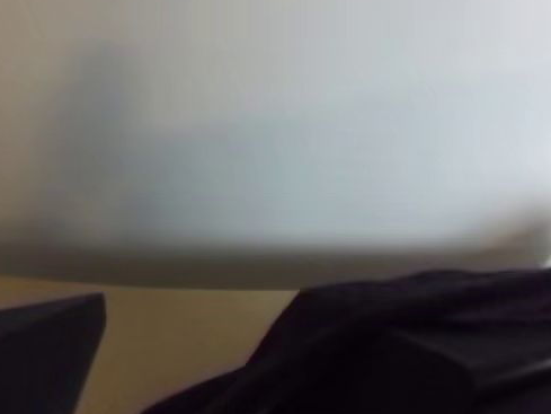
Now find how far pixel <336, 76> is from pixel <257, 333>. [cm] 28.8 cm
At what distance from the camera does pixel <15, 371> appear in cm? 5.7 cm
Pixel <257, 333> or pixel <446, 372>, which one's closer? pixel <446, 372>
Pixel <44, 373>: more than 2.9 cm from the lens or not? yes
